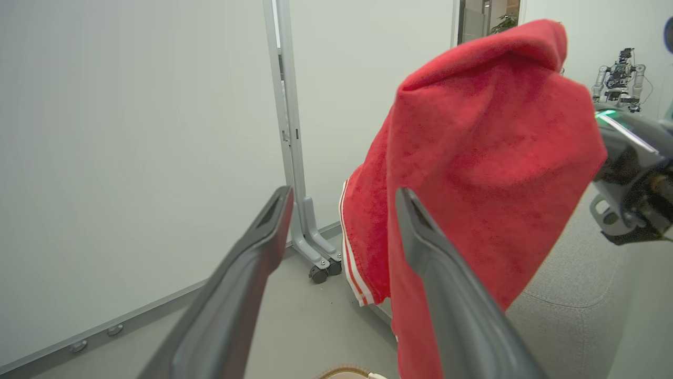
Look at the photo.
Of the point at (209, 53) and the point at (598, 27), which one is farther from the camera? The point at (598, 27).
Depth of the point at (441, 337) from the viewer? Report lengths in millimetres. 67 mm.
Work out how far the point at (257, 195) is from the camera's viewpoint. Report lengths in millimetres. 866 mm.
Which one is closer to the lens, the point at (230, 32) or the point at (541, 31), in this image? The point at (541, 31).
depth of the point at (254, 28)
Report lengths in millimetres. 744 mm.
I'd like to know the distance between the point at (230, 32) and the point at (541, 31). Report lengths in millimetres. 787 mm.
